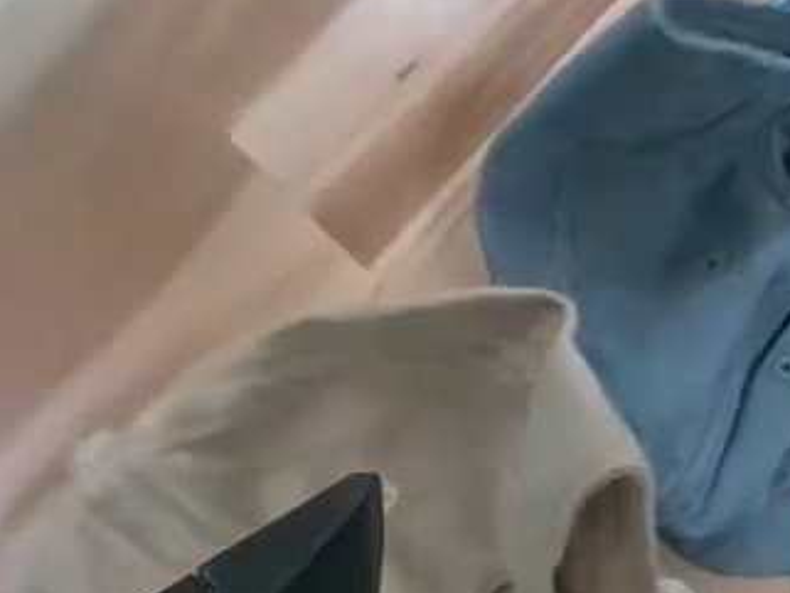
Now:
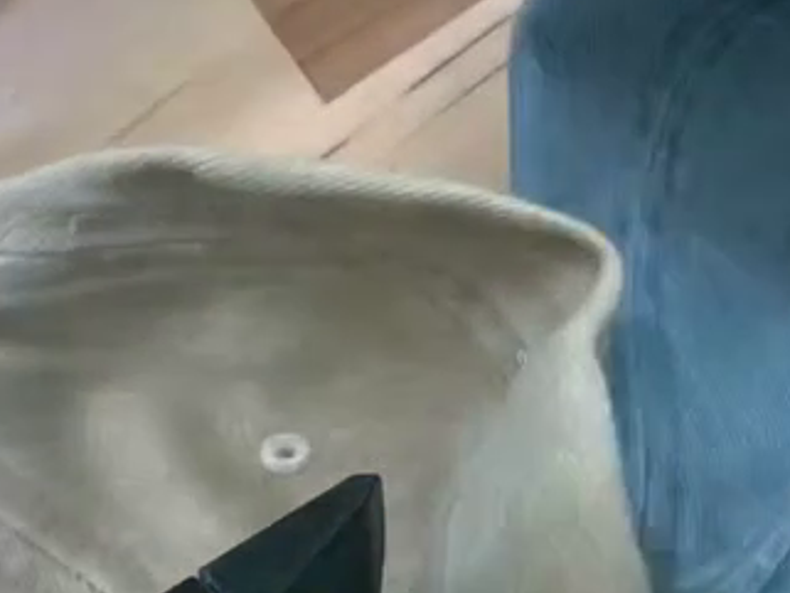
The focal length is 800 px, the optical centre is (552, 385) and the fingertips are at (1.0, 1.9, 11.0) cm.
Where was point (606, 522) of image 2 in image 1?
[609, 452]
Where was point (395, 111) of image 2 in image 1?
[406, 262]
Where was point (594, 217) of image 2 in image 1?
[548, 287]
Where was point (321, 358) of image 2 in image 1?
[397, 423]
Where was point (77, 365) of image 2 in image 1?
[259, 461]
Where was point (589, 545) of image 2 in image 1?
[601, 472]
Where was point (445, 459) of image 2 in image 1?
[486, 470]
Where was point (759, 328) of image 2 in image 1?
[656, 332]
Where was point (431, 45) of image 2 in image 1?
[421, 218]
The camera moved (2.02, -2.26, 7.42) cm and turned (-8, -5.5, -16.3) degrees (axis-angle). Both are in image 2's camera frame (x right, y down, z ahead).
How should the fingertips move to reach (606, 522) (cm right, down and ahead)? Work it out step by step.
Match in image 1: (609, 452)
Lens distortion: small
Corrected for the turn = (609, 452) rotated by (8, 5.5, 16.3) degrees = (680, 366)
Parallax in y = 366 - 522 = -156 px
Pixels from centre = 366 - 385 = -19 px
Depth = (focal length * move down - pixels from centre * move ahead) / parallax = (800 * (-2.26) - (-19) * 7.42) / (-156) = (-1808 - (-140.98)) / (-156) = -1667.02 / (-156) = 10.7 cm
Right of the camera = (x - centre x) * depth / focal length = (606 - 552) * 10.7 / 800 = 0.7 cm
Down from the camera = (y - centre y) * depth / focal length = (522 - 385) * 10.7 / 800 = 1.8 cm
From the fingertips = (right, down, depth) - fingertips = (0.7, 1.8, 10.7) - (1.0, 1.9, 11.0) = (-0.3, -0.1, -0.3) cm
Between the fingers? yes
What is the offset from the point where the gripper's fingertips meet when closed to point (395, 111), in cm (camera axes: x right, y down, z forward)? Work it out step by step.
Match in image 1: (406, 262)
Lens distortion: small
Corrected for the turn = (406, 262) rotated by (8, 5.5, 16.3) degrees = (537, 121)
Parallax in x = 537 - 395 = 142 px
Pixels from centre = 537 - 552 = -15 px
Depth = (focal length * move right - pixels from centre * move ahead) / parallax = (800 * 2.02 - (-15) * 7.42) / 142 = (1616 - (-111.3)) / 142 = 1727.3 / 142 = 12.2 cm
Right of the camera = (x - centre x) * depth / focal length = (395 - 552) * 12.2 / 800 = -2.4 cm
Down from the camera = (y - centre y) * depth / focal length = (111 - 385) * 12.2 / 800 = -4.2 cm
From the fingertips = (right, down, depth) - fingertips = (-2.4, -4.2, 12.2) - (1.0, 1.9, 11.0) = (-3.4, -6.1, 1.2) cm
Between the fingers? no
